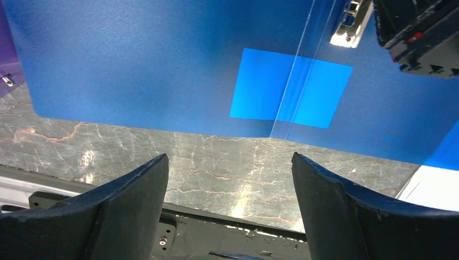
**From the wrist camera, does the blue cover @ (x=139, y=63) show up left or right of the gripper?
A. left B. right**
A

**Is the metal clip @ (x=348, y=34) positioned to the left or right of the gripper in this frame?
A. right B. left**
A

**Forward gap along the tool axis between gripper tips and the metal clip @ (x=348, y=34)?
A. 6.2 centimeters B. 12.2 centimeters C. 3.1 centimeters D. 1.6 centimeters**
B

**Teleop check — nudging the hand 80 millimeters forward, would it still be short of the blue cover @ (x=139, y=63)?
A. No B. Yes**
B

